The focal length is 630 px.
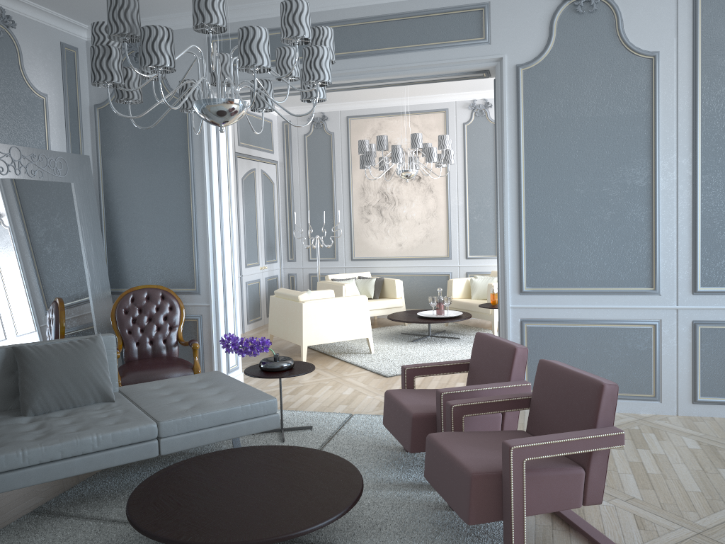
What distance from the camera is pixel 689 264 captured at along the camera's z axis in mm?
3742

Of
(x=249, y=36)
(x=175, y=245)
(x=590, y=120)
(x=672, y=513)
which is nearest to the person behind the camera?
(x=249, y=36)

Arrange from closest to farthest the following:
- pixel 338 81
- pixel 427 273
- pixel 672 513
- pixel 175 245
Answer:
pixel 672 513, pixel 338 81, pixel 175 245, pixel 427 273

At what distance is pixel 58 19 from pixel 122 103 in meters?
2.19

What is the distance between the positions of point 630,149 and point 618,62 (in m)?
0.53

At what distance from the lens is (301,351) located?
5.51m

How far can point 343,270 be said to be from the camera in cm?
814

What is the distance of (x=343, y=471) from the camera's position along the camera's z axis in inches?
98.9

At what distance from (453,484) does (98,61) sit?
205 centimetres

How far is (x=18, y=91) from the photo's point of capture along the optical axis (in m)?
4.11

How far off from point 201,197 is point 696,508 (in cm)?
355

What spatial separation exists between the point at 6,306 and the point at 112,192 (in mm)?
1273

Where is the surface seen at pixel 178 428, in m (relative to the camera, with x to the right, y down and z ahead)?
(-0.84, 0.76, 2.86)

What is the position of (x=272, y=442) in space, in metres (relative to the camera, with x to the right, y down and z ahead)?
(-0.50, 1.02, 3.54)

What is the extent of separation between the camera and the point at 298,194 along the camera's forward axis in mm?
8239

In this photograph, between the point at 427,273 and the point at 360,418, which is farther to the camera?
the point at 427,273

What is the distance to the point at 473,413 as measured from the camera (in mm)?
2626

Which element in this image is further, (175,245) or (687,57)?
(175,245)

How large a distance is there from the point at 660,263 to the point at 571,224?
22.1 inches

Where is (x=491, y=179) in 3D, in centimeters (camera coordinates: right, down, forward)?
(156, -98, 757)

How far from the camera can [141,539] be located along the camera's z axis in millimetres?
2474

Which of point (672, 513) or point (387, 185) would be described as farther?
point (387, 185)

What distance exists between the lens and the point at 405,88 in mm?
7202
